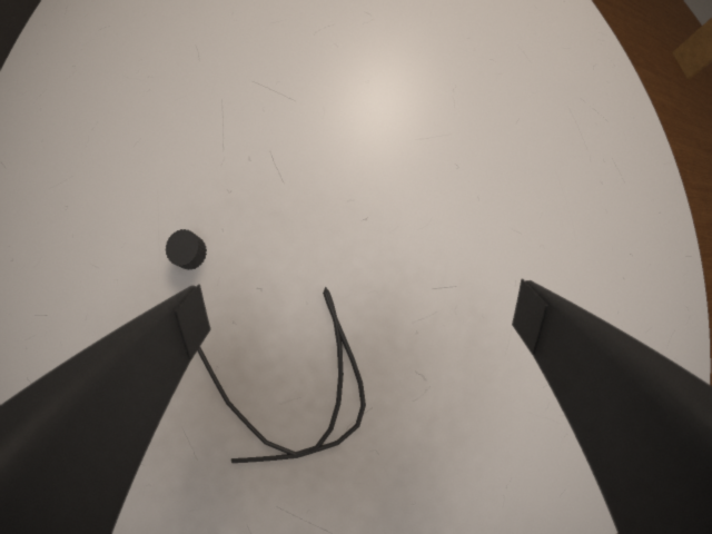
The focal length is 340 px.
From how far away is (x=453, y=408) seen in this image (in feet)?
0.611

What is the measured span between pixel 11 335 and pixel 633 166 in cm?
55.4

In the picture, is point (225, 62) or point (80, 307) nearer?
point (80, 307)

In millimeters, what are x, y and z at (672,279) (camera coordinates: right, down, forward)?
(293, 12, 219)

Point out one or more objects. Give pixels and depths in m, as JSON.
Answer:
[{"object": "cap", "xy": [186, 249], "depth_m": 0.175}]

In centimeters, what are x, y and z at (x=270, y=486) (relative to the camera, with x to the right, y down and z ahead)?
(-5.1, 13.1, 16.9)

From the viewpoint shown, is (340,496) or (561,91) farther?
(561,91)

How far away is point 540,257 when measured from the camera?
0.208m

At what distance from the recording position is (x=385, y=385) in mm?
186

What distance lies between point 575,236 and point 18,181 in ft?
1.506

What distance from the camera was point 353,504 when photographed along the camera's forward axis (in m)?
0.171

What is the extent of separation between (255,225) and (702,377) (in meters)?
0.440

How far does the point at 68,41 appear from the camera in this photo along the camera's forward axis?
0.213 m

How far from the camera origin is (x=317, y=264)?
195 millimetres

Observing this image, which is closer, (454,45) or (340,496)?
(340,496)

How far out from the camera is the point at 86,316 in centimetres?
17.6

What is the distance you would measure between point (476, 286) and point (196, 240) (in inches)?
6.60

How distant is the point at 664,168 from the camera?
242 millimetres
